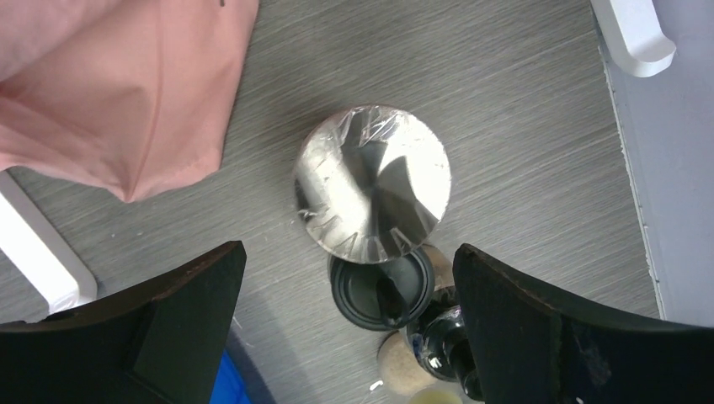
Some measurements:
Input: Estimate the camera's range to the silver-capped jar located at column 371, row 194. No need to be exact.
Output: 0.15 m
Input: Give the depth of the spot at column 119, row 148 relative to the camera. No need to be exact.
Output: 0.26 m
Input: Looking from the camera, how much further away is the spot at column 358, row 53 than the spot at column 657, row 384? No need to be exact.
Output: 0.23 m
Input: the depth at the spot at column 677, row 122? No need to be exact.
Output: 0.29 m
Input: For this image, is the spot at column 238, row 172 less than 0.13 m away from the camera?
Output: no
